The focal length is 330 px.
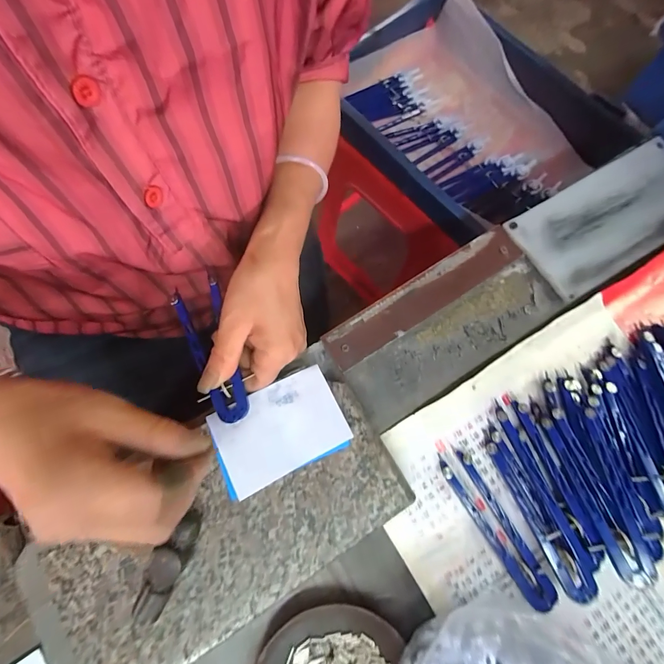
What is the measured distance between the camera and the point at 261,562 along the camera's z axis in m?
0.234

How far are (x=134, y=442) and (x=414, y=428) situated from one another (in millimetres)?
203

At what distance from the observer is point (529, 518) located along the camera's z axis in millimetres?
260

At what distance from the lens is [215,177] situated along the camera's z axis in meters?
0.219

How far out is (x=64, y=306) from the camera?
0.883ft

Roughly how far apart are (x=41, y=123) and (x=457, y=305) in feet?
0.972

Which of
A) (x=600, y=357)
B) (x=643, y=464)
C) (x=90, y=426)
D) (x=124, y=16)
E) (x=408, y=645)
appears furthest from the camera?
(x=600, y=357)

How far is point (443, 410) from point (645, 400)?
16.6 cm

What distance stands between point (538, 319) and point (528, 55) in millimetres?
497

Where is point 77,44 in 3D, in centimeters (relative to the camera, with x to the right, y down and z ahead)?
(-10.7, -12.1, 14.1)

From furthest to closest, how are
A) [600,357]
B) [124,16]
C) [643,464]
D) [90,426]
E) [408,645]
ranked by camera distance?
[600,357], [643,464], [408,645], [90,426], [124,16]

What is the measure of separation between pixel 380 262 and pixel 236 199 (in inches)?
31.74

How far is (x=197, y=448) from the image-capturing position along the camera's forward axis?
0.610 feet

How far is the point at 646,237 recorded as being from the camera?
0.315m

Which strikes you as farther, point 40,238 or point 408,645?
point 408,645

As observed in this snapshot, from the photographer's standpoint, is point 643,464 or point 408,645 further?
point 643,464

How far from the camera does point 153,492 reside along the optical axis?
157 mm

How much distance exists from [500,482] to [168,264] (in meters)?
0.310

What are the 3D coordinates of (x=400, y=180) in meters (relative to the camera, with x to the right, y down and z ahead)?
(0.103, -0.229, 0.505)

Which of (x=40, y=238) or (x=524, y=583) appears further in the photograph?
(x=524, y=583)

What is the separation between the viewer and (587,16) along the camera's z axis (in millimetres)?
1277

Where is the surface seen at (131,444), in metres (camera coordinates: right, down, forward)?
(-0.103, 0.058, 0.172)

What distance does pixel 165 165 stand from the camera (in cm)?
19.7
